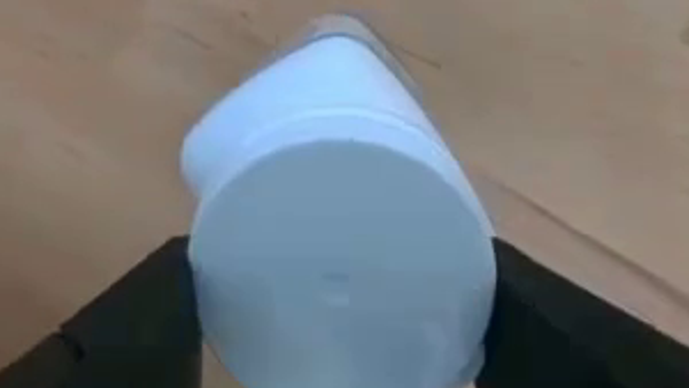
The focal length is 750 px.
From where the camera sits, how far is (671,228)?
17.6 cm

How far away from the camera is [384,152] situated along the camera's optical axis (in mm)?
89

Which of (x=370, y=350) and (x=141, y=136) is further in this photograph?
(x=141, y=136)

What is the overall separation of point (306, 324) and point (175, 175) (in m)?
0.095

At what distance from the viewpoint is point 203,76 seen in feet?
0.563

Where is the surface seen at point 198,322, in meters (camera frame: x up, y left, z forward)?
(-0.016, 0.018, 0.093)

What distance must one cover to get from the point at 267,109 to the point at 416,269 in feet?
0.098

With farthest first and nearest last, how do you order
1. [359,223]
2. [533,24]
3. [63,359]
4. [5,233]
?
[5,233] > [533,24] > [359,223] > [63,359]

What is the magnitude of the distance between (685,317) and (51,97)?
0.525 feet

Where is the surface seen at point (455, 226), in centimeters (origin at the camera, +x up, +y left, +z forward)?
(-0.4, -1.3, 9.2)

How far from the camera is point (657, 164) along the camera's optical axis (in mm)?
171

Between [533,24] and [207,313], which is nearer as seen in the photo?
[207,313]

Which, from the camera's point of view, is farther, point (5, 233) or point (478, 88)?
point (5, 233)

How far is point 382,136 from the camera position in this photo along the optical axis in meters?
0.090

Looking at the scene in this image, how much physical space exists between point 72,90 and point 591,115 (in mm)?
121

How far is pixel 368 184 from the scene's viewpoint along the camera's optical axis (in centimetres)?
9.0

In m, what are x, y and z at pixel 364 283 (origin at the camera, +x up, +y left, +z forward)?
(-0.011, -0.002, 0.094)

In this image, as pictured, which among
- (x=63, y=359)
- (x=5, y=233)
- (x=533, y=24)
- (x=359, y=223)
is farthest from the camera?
(x=5, y=233)

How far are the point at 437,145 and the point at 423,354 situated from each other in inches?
1.04

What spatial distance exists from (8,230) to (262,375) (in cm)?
12.1

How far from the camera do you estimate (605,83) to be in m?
0.166

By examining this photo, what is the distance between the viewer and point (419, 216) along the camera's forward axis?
0.301ft

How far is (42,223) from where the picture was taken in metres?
0.188
